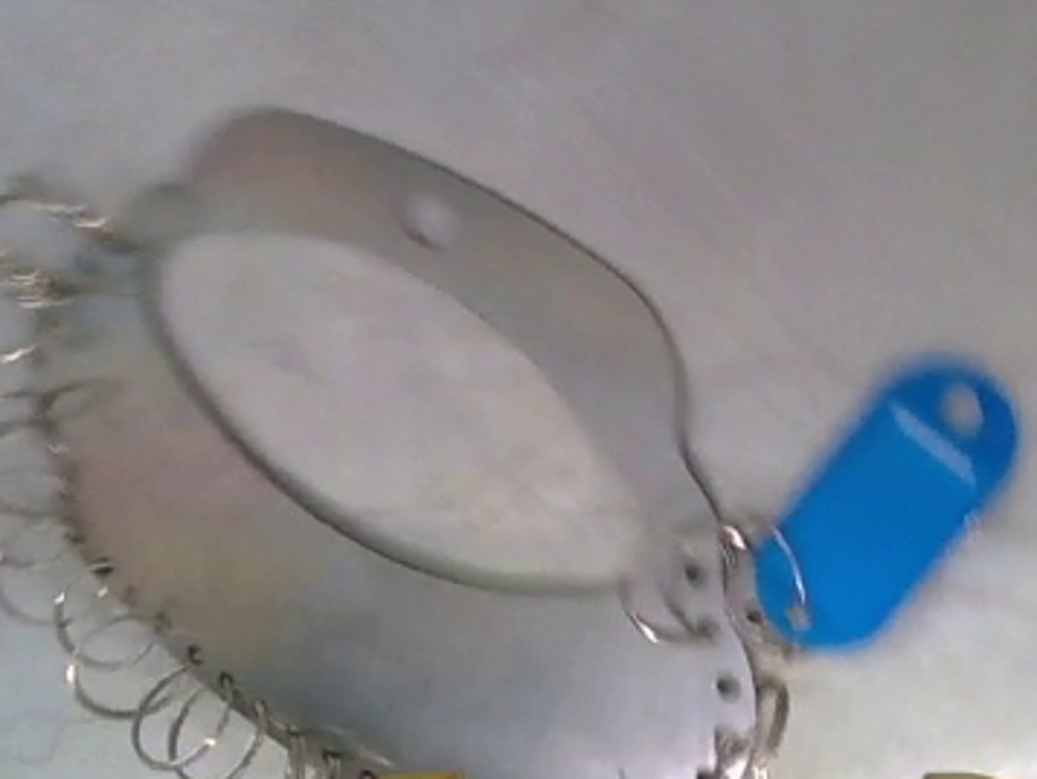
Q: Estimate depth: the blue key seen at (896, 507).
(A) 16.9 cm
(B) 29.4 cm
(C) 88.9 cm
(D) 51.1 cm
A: (A) 16.9 cm
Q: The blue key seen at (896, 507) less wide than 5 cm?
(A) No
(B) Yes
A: (B) Yes
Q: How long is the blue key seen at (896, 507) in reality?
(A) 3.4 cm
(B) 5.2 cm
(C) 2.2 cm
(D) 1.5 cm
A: (B) 5.2 cm
